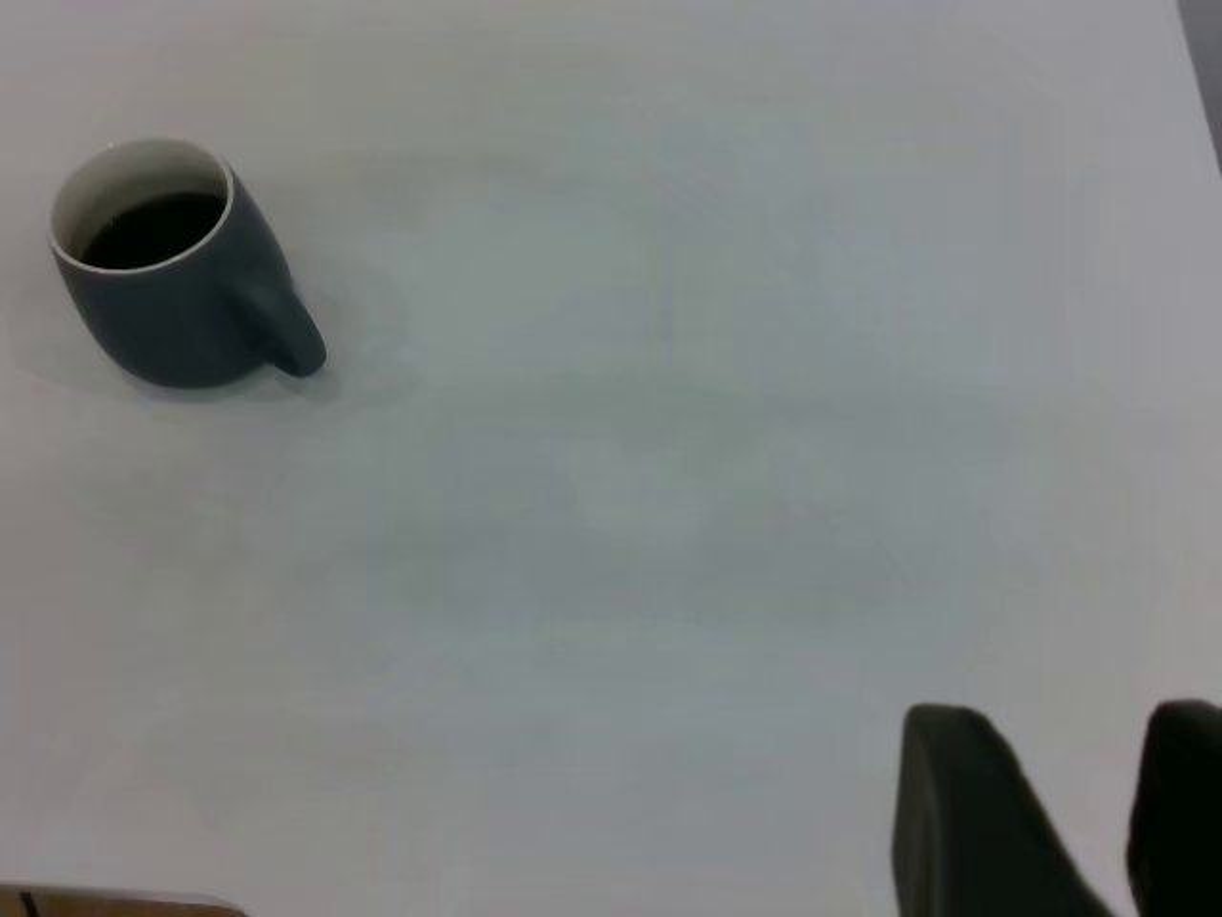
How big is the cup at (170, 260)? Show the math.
True size ~ 11.5 cm
Edges: (116, 147), (228, 382)
Size in pixels = sqrt((228 - 116)**2 + (382 - 147)**2) = 260 px
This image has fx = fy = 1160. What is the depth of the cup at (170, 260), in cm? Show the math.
Depth = focal length * true size / size in pixels = 1160 * 11.5 / 260 = 51.3 cm
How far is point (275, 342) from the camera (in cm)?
53.5
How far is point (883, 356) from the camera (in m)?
0.578
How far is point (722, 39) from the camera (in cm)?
68.8
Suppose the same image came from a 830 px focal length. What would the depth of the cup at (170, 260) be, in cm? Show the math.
Depth = focal length * true size / size in pixels = 830 * 11.5 / 260 = 36.7 cm
